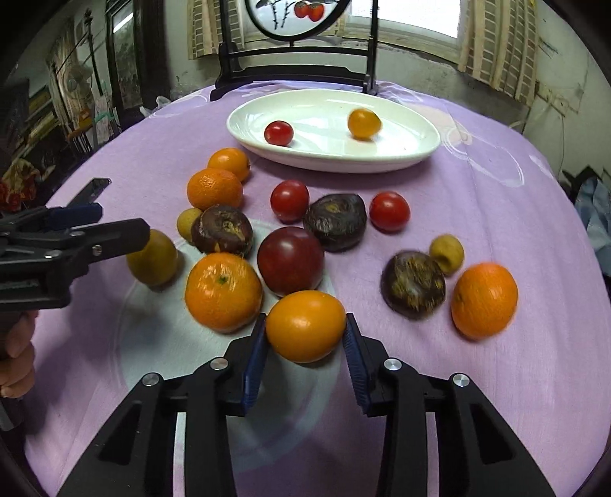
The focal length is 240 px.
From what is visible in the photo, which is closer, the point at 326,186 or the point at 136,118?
the point at 326,186

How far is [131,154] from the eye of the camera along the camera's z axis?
279 millimetres

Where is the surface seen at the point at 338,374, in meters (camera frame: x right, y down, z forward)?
(0.016, 0.059, 0.112)

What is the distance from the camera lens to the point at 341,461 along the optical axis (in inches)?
3.30

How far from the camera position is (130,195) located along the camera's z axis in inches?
8.31

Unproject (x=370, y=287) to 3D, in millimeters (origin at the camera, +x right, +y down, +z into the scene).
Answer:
(40, 17, 142)

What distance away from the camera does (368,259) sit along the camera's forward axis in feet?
0.508

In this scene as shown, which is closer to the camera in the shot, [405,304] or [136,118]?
[405,304]

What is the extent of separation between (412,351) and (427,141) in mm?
238

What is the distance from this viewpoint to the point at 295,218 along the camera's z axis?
0.552 feet

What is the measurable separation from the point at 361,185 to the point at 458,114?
0.378m

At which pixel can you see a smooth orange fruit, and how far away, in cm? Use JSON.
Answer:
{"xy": [306, 325], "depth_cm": 9.8}

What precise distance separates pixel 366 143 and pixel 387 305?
19.9 centimetres

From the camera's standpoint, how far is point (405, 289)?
121 mm

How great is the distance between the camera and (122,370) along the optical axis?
0.105 metres

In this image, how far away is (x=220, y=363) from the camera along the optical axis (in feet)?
0.243

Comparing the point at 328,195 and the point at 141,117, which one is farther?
the point at 141,117

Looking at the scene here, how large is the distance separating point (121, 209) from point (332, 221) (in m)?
0.230

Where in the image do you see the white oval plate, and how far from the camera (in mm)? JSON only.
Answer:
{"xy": [325, 163], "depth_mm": 174}
